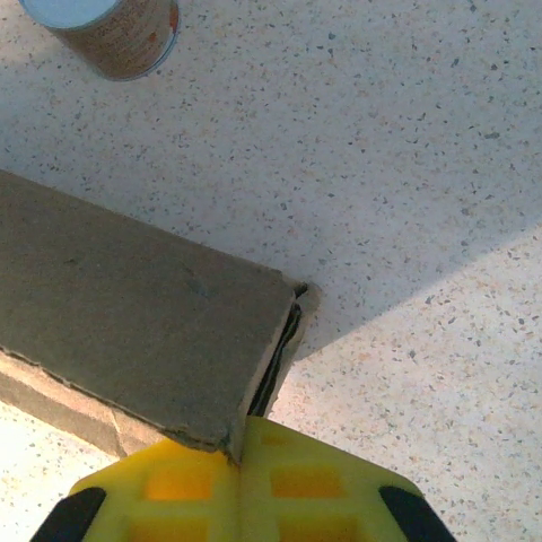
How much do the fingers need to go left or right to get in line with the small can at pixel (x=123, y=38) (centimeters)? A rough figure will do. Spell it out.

Seven centimetres left

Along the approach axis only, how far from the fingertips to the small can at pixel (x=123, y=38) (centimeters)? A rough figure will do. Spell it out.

Twenty-one centimetres

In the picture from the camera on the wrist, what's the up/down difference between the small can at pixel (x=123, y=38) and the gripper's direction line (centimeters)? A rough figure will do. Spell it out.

Eight centimetres up

